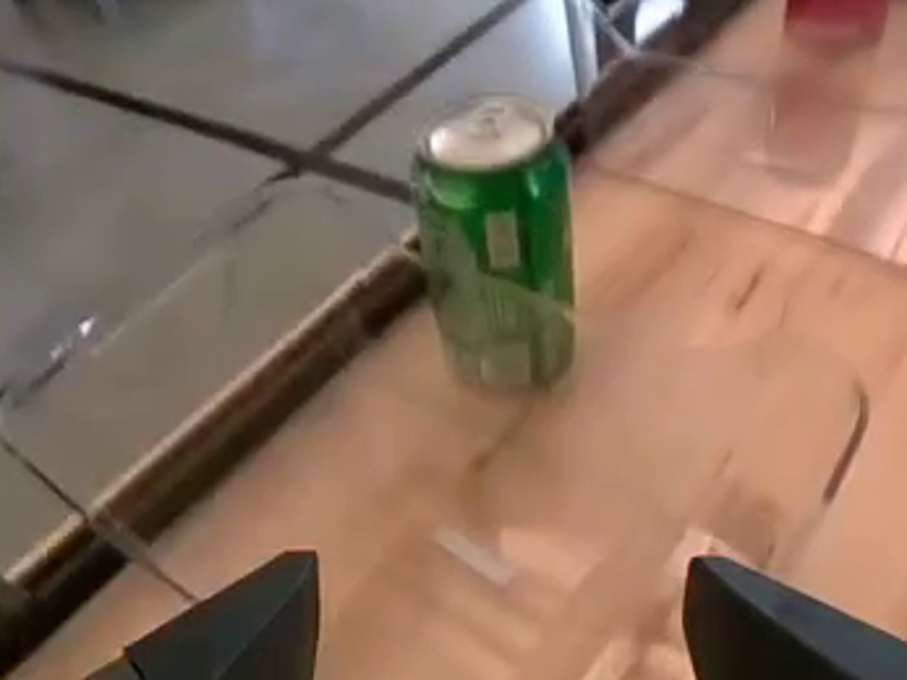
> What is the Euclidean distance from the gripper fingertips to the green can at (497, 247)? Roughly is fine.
25 cm
